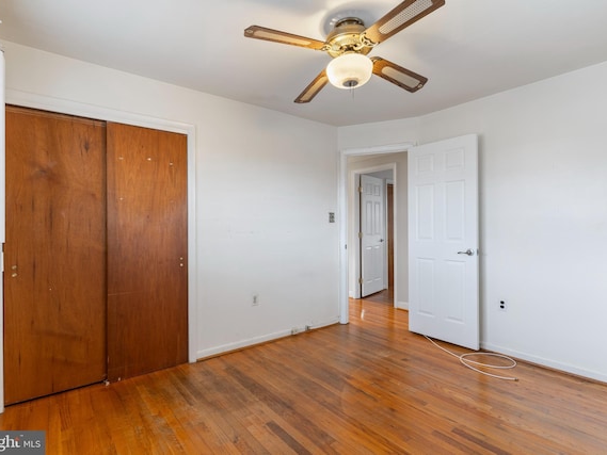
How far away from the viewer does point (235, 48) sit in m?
2.22

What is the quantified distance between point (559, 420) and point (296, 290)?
7.91 feet

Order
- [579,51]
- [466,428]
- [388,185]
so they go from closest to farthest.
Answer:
[466,428] → [579,51] → [388,185]

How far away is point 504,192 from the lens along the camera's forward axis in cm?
296

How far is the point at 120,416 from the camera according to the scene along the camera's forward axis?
2.09 metres

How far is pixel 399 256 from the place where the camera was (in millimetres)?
4780

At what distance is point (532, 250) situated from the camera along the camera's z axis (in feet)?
9.09

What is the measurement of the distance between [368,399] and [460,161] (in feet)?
7.68

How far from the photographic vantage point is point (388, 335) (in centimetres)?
353

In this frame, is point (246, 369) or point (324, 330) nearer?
point (246, 369)

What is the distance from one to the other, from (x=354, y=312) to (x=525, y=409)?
254cm

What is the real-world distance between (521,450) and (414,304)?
1.91 metres

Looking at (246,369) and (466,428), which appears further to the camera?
(246,369)

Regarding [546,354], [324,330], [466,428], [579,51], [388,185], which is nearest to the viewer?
[466,428]

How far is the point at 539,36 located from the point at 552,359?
2.49 meters

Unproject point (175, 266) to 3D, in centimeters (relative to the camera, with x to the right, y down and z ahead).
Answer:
(-111, 34, 284)

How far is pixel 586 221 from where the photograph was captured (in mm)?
2480

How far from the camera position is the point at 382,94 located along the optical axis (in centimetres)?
295

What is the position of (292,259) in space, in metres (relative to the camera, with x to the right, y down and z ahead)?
(-0.11, 0.36, 3.60)

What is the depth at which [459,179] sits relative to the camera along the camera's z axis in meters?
3.16

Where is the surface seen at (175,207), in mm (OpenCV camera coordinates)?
(-1106, -175, 2831)

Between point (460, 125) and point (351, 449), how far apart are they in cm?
303

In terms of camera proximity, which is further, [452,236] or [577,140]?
[452,236]
